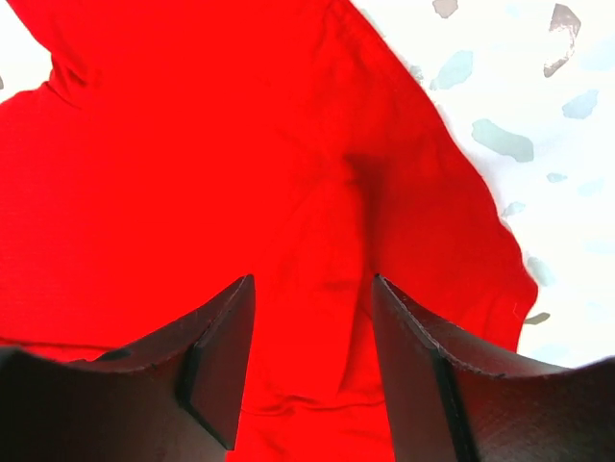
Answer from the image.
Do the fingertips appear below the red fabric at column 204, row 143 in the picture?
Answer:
Yes.
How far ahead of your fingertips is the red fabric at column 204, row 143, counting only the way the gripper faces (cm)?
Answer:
Looking down the gripper's axis, the fingertips are behind the red fabric at column 204, row 143 by 10.5cm.
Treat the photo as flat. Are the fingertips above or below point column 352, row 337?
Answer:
In the photo, the fingertips are above point column 352, row 337.
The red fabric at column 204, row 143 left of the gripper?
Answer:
yes
